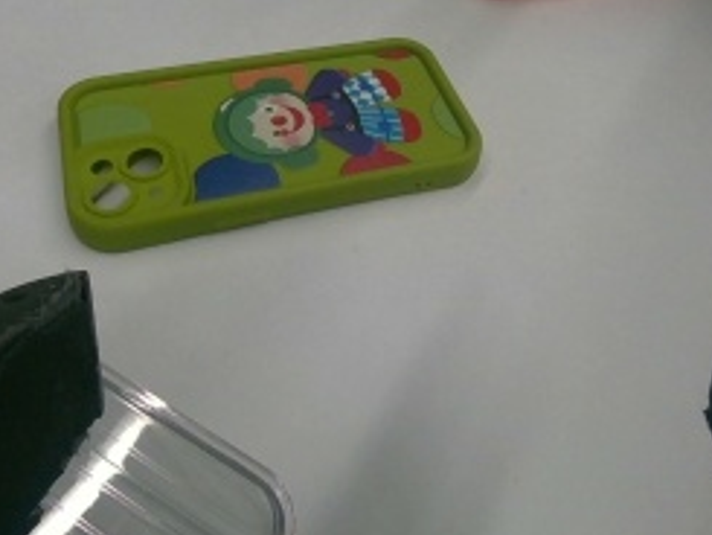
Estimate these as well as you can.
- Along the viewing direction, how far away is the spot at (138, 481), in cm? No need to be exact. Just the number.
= 17
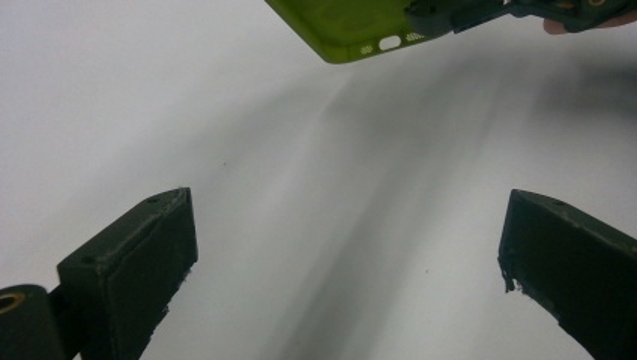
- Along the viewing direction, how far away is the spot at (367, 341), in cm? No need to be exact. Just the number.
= 15
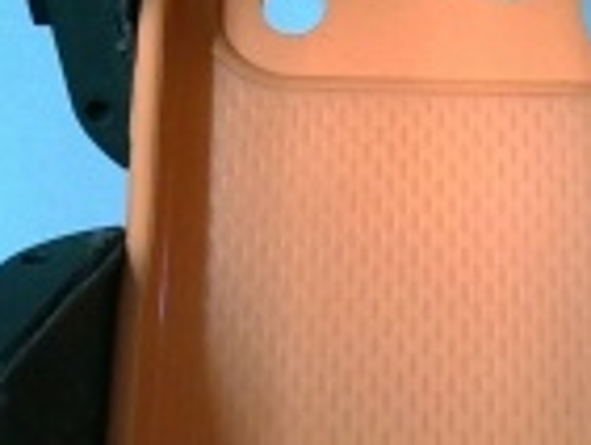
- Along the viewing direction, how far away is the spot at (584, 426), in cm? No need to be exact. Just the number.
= 8
